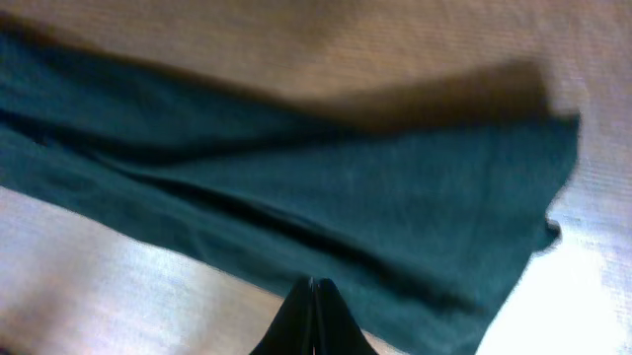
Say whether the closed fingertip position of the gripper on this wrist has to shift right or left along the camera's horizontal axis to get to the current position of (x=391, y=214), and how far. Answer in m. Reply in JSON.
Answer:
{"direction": "right", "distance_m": 0.040}

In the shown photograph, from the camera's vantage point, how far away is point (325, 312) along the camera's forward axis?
0.230ft

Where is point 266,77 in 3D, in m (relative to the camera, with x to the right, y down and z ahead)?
(-0.024, -0.051, 0.165)

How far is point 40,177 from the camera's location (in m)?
0.25

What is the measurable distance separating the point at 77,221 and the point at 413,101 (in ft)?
0.87

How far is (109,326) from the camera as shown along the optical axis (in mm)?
288

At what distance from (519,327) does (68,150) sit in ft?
0.98

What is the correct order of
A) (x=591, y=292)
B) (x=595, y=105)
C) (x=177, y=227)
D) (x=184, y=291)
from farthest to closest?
(x=184, y=291), (x=177, y=227), (x=591, y=292), (x=595, y=105)

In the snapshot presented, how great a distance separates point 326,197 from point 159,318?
19.1cm

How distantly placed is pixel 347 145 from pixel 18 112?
0.24m

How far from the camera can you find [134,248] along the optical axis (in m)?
0.24

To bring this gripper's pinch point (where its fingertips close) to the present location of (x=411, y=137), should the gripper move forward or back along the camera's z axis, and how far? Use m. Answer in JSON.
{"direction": "forward", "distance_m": 0.053}

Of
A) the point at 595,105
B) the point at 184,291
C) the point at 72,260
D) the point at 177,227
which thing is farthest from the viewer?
the point at 72,260

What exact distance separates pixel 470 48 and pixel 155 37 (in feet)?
0.53

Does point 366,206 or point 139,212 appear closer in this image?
point 366,206

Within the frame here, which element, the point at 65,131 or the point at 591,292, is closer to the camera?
the point at 591,292

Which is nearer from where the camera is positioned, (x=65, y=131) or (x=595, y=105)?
(x=595, y=105)

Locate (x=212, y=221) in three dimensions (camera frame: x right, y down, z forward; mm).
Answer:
(-63, 28, 200)

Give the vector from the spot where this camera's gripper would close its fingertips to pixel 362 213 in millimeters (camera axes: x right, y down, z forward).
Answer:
(26, -15, 72)

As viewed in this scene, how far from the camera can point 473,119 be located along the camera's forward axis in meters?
0.14

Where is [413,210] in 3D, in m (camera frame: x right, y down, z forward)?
(0.049, 0.017, 0.158)

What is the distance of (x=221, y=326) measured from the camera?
23.9cm

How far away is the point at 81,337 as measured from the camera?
1.017ft

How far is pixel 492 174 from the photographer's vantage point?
0.14m

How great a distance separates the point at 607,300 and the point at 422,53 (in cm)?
14.3

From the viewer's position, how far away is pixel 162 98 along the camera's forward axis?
0.619ft

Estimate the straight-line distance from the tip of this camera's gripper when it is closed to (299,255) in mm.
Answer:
94
